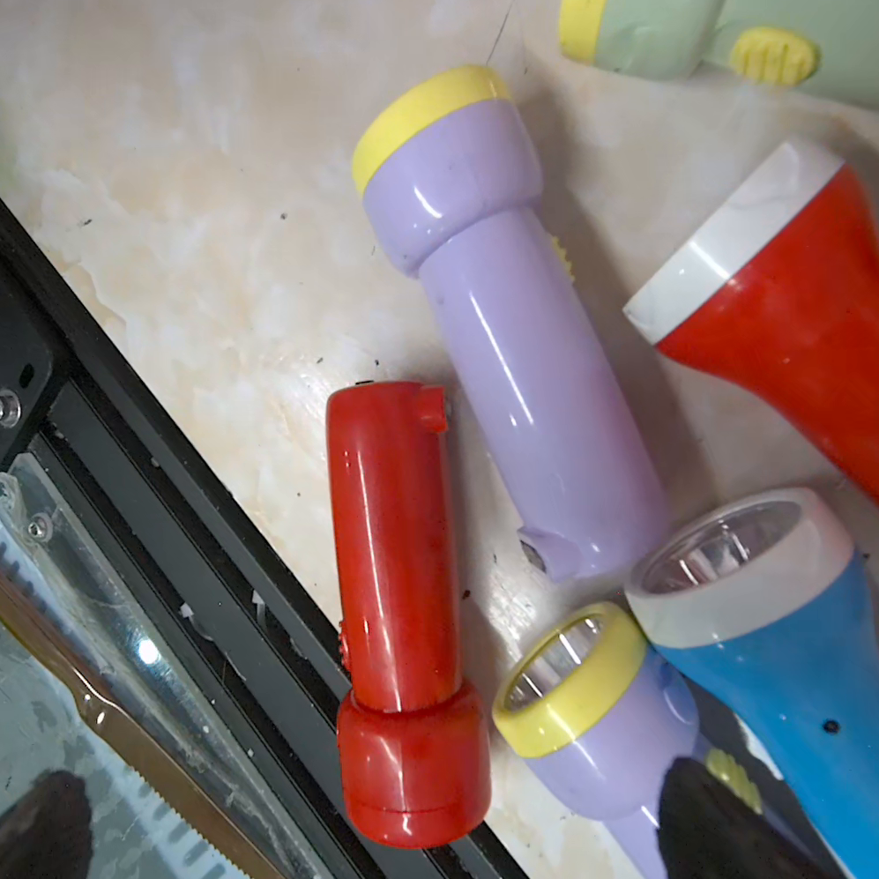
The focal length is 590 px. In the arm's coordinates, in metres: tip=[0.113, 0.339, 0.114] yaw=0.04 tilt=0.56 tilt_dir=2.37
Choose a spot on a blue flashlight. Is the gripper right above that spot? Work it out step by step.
Blue flashlight: pixel (750, 596)
Going straight down, the gripper lands at: (506, 613)
Gap right in the picture ≈ 0.059 m
Gap up in the picture ≈ 0.025 m
Picture right, in the arm's axes = (cos(yaw), sin(yaw)) = (cos(0.04), sin(0.04)) = (0.999, 0.040)
Picture up, in the arm's axes = (-sin(yaw), cos(yaw)) = (-0.040, 0.999)
Move = gap right × picture right + gap up × picture up = 0.059 × (0.999, 0.040) + 0.025 × (-0.040, 0.999) = (0.058, 0.027) m
New position = tip + move = (0.113, 0.339) + (0.058, 0.027) = (0.171, 0.366) m
Length of the move = √(0.058² + 0.027²) = 0.064 m
Lined up (within 0.02 m)? 0.064 ≥ 0.02, so no
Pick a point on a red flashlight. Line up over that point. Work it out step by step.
Red flashlight: pixel (409, 720)
Going straight down, the gripper lands at: (506, 613)
Gap right in the picture ≈ -0.020 m
Gap up in the picture ≈ -0.021 m
Picture right, in the arm's axes = (cos(yaw), sin(yaw)) = (cos(0.04), sin(0.04)) = (0.999, 0.040)
Picture up, in the arm's axes = (-sin(yaw), cos(yaw)) = (-0.040, 0.999)
Move = gap right × picture right + gap up × picture up = -0.020 × (0.999, 0.040) + (-0.021) × (-0.040, 0.999) = (-0.019, -0.022) m
New position = tip + move = (0.113, 0.339) + (-0.019, -0.022) = (0.094, 0.317) m
Length of the move = √((-0.019)² + (-0.022)²) = 0.029 m
Lined up already (within 0.02 m)? 0.029 ≥ 0.02, so no
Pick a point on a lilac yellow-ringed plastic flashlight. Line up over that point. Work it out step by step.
Lilac yellow-ringed plastic flashlight: pixel (444, 159)
Going straight down, the gripper lands at: (506, 613)
Gap right in the picture ≈ -0.007 m
Gap up in the picture ≈ 0.115 m
Picture right, in the arm's axes = (cos(yaw), sin(yaw)) = (cos(0.04), sin(0.04)) = (0.999, 0.040)
Picture up, in the arm's axes = (-sin(yaw), cos(yaw)) = (-0.040, 0.999)
Move = gap right × picture right + gap up × picture up = -0.007 × (0.999, 0.040) + 0.115 × (-0.040, 0.999) = (-0.012, 0.115) m
New position = tip + move = (0.113, 0.339) + (-0.012, 0.115) = (0.101, 0.454) m
Length of the move = √((-0.012)² + 0.115²) = 0.116 m
Lined up already (within 0.02 m)? 0.116 ≥ 0.02, so no
